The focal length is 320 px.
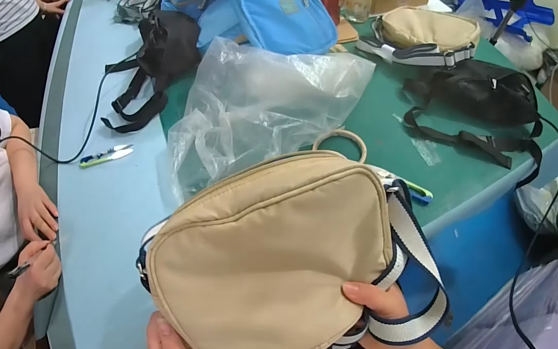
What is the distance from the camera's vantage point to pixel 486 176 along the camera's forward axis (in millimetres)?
490

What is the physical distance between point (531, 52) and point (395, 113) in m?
1.333

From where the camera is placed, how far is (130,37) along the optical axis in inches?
29.92

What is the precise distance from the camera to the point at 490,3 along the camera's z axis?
47.84 inches

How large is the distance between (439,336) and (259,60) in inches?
41.52

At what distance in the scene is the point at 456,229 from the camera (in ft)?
3.837

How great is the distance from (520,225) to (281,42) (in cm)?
142.5

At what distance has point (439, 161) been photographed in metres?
0.508

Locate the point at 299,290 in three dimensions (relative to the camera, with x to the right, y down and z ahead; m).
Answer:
(0.019, 0.105, 0.272)

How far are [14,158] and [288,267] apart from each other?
2.128 feet

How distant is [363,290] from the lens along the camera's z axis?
28.8 centimetres

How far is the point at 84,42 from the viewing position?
2.600ft

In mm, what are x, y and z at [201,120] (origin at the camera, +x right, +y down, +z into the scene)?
(-133, -94, 530)

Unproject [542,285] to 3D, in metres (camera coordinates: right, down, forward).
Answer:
(0.881, 0.347, 0.729)

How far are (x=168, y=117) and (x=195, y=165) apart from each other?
140mm

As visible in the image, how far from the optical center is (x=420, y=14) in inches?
25.43

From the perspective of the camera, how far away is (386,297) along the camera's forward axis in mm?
295

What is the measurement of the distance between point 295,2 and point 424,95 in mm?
312
